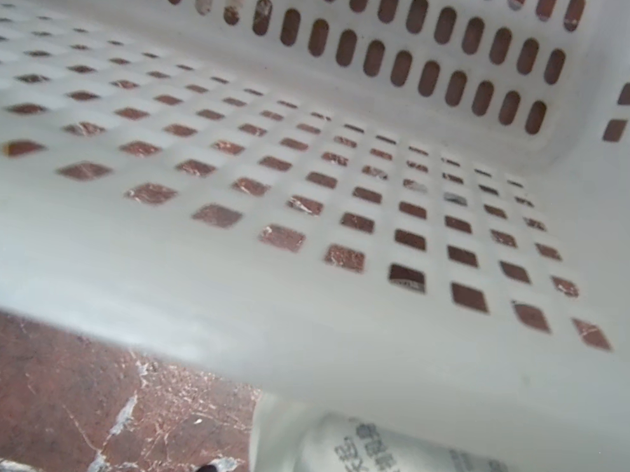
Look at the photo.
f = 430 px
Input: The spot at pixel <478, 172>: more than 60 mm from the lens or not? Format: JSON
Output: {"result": true}
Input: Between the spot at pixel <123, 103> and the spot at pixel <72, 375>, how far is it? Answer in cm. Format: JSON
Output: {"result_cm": 13.4}
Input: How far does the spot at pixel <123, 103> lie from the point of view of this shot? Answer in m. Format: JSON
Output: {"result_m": 0.102}
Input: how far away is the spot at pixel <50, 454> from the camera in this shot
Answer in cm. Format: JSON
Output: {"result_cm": 20.3}
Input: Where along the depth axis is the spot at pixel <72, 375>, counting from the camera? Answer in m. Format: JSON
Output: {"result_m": 0.193}
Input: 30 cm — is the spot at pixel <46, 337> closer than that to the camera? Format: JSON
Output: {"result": true}
